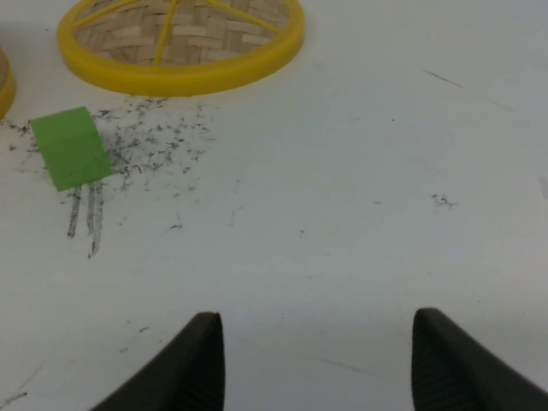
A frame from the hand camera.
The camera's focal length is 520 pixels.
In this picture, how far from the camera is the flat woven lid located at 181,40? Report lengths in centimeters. Estimated at 42.8cm.
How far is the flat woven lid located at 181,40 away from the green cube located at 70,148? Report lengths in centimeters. Close to 15.4cm.
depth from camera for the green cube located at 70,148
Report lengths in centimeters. 32.0cm from the camera.
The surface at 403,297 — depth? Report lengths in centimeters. Roughly 26.1cm.
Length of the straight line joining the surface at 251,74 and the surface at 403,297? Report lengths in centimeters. Roughly 23.8cm in a straight line.
